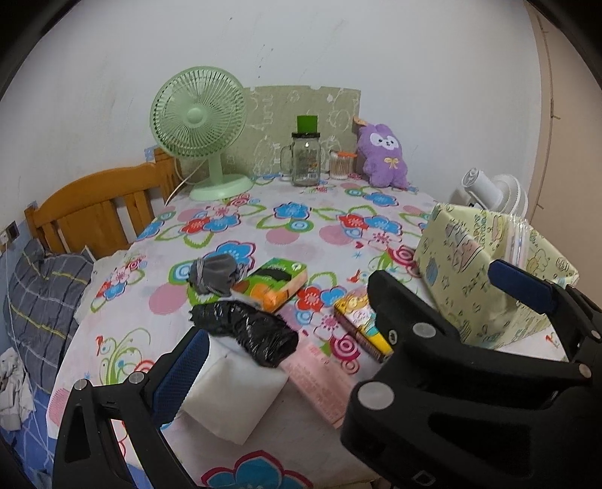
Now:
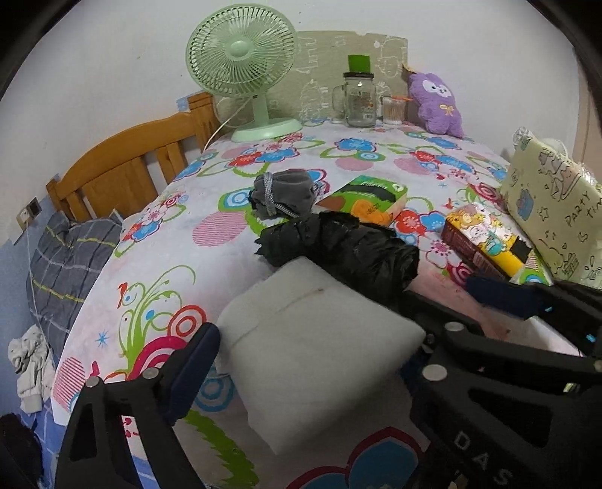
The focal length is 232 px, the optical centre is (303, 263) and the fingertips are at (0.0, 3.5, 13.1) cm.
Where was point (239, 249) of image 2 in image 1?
[181, 319]
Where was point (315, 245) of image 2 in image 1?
[226, 323]
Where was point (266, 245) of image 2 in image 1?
[195, 320]
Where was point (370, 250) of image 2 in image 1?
[260, 330]
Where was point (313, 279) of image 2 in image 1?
[223, 351]
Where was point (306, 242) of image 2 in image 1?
[220, 320]
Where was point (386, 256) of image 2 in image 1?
[270, 335]
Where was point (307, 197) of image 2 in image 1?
[227, 282]
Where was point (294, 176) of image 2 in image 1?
[219, 264]
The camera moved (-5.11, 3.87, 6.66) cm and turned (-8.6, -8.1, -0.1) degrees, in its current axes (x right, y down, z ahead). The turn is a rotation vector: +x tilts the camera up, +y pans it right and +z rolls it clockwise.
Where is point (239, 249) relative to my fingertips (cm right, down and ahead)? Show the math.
Match in image 1: (181, 319)
Lens distortion: too large to triangulate
Depth by eye: about 18.5 cm
Right of the camera = (x - centre x) * depth / focal length = (239 - 303) * 18.5 / 232 = -5.1 cm
Down from the camera = (y - centre y) * depth / focal length = (249 - 263) * 18.5 / 232 = -1.1 cm
From the fingertips = (right, down, depth) - fingertips = (-5.1, -1.1, 18.5) - (0.0, 3.5, 13.1) = (-5.1, -4.6, 5.4) cm
Between the fingers? no
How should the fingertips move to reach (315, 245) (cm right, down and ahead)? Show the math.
Match in image 1: (226, 323)
Lens distortion: too large to triangulate
Depth by eye: about 13.5 cm
Right of the camera = (x - centre x) * depth / focal length = (315 - 303) * 13.5 / 232 = 0.7 cm
Down from the camera = (y - centre y) * depth / focal length = (245 - 263) * 13.5 / 232 = -1.0 cm
From the fingertips = (right, down, depth) - fingertips = (0.7, -1.0, 13.5) - (0.0, 3.5, 13.1) = (0.7, -4.5, 0.4) cm
Between the fingers? no
